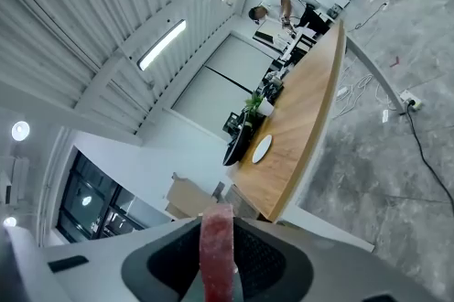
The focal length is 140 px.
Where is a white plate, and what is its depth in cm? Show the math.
Location: (262, 149)
Opposite edges: (253, 162), (270, 135)
Size in the image = √((270 − 253)² + (162 − 135)²) = 32 px
True size ≈ 15.9 cm
Depth = focal length × true size ÷ size in the image = 140 × 15.9 ÷ 32 = 69.6 cm
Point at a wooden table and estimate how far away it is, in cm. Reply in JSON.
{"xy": [304, 134], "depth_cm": 38.3}
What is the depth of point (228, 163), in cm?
101.9
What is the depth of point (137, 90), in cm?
251.4
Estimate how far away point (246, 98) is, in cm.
395.9
